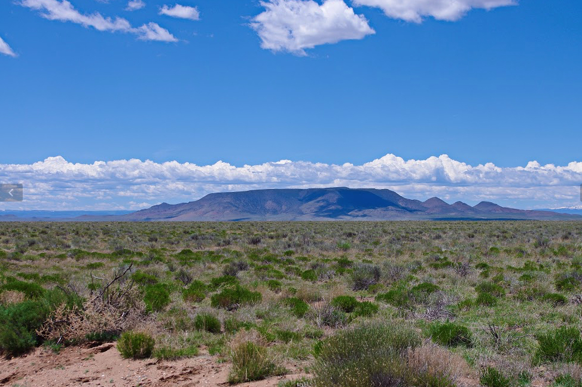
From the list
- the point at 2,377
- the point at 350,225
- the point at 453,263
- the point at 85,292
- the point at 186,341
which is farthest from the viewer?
the point at 350,225

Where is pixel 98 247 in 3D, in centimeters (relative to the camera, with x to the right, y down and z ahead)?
(-1141, 319, 2547)

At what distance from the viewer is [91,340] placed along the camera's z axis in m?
7.75

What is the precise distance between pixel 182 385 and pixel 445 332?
4592 mm

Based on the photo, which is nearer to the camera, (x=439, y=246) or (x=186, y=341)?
(x=186, y=341)

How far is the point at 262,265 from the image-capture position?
18469 mm

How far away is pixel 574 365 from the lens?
19.2 ft

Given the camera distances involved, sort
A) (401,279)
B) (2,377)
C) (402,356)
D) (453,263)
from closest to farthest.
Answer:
(402,356) < (2,377) < (401,279) < (453,263)

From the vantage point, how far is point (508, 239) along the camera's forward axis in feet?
96.3

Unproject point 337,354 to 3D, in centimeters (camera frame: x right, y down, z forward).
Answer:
(57, 200, 534)

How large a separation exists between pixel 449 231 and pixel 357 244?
14.8m

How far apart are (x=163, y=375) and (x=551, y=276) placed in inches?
519

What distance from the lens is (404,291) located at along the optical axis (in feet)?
37.9

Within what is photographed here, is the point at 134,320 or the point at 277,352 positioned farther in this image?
the point at 134,320

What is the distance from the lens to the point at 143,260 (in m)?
18.9

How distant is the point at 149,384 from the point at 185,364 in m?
0.76

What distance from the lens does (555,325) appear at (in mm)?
8602

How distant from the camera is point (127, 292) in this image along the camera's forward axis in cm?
868

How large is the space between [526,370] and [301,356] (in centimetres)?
325

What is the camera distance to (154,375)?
20.5ft

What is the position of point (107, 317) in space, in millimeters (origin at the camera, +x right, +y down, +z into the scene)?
(-3354, 2280, 7875)

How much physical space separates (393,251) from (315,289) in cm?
1093

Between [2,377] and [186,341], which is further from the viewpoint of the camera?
[186,341]
